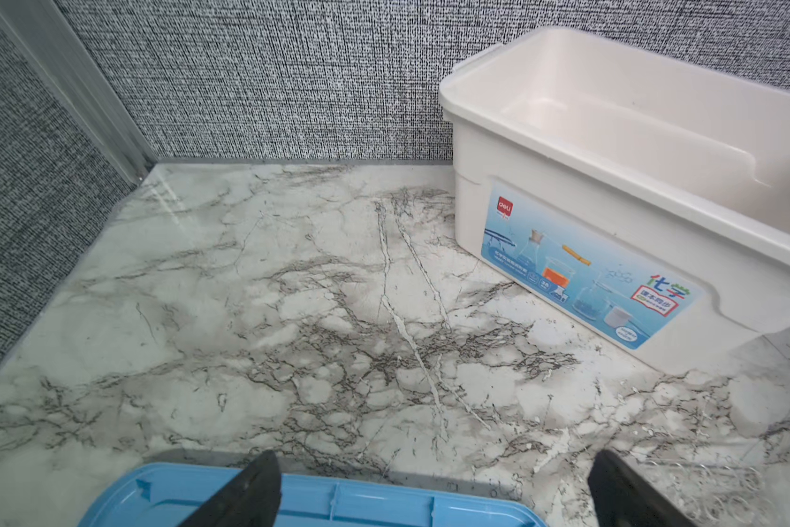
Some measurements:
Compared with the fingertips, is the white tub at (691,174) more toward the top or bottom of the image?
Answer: top
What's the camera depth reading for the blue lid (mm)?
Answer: 232 millimetres
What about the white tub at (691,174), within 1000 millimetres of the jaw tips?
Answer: yes
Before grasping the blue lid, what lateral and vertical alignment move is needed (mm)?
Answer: left by 44 millimetres / down by 160 millimetres
